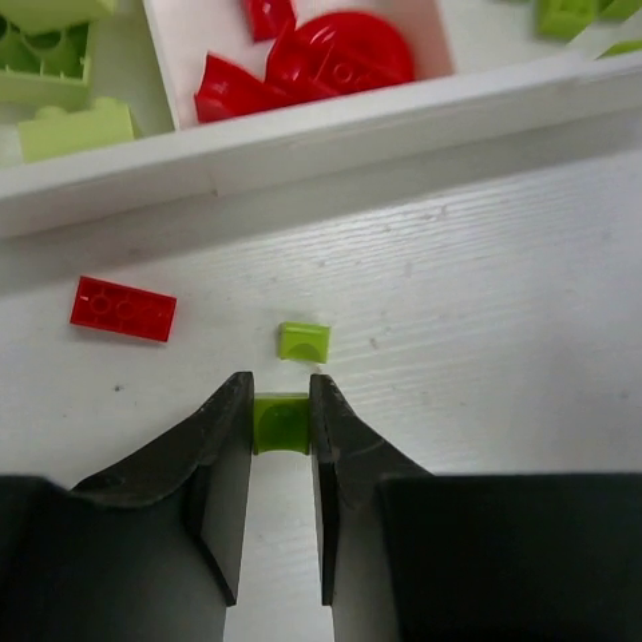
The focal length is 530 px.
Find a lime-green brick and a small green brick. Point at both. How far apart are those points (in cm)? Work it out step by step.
Lime-green brick: at (282, 415), depth ≈ 14.4 cm
Small green brick: at (562, 19), depth ≈ 19.5 cm
Difference in the image plane ≈ 17.4 cm
Depth difference = 19.5 - 14.4 = 5.1 cm
Straight-line distance = √(difference in the image plane² + depth difference²) = √(17.4² + 5.1²) = 18.1 cm
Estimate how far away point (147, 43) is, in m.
0.186
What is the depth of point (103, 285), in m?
0.170
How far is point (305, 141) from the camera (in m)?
0.142
